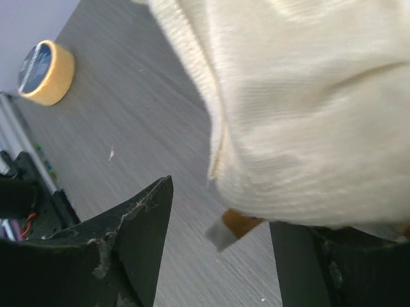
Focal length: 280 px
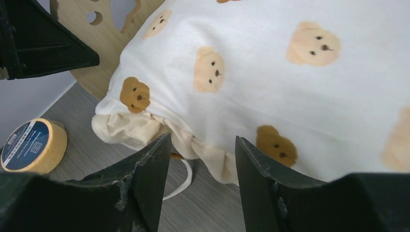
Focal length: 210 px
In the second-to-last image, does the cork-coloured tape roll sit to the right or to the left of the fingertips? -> Left.
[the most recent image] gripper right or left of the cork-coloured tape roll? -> Right.
